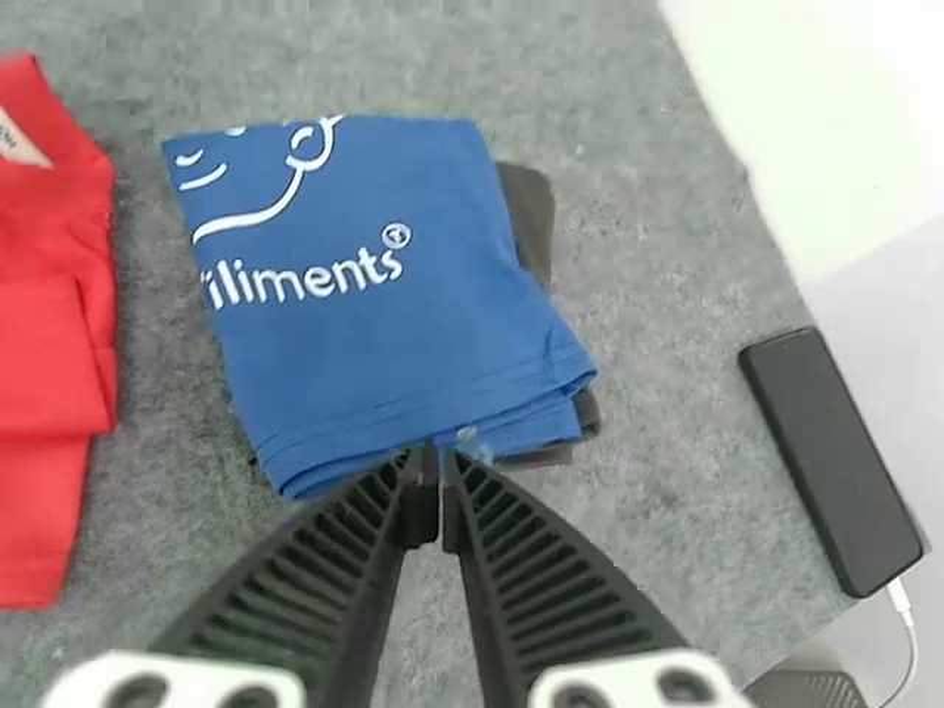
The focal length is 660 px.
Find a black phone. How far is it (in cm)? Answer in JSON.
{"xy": [832, 459], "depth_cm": 42.5}
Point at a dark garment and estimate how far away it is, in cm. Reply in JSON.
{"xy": [531, 208], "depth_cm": 34.6}
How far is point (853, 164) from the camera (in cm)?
48.3
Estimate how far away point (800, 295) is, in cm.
48.6
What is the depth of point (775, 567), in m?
0.384
